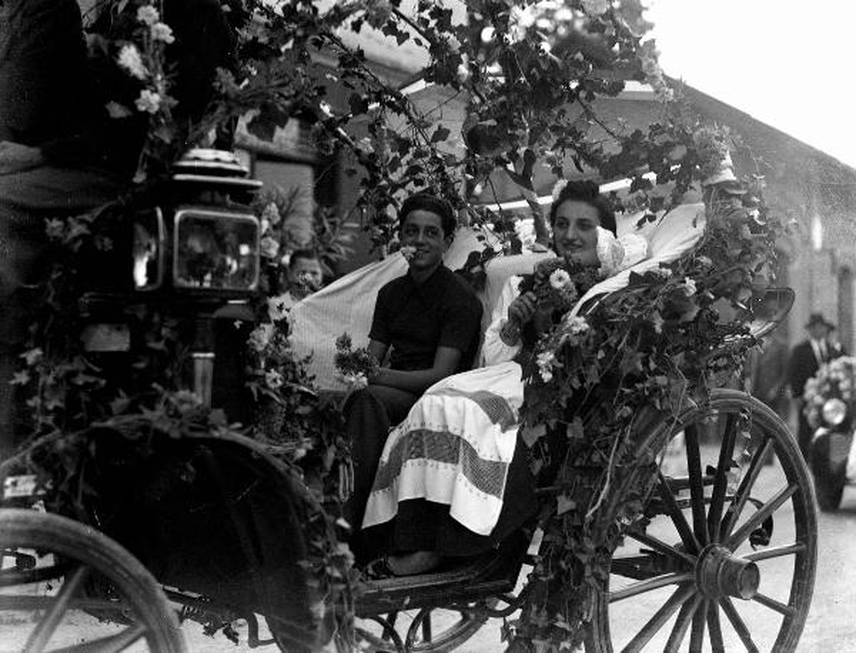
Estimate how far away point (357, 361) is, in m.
3.230
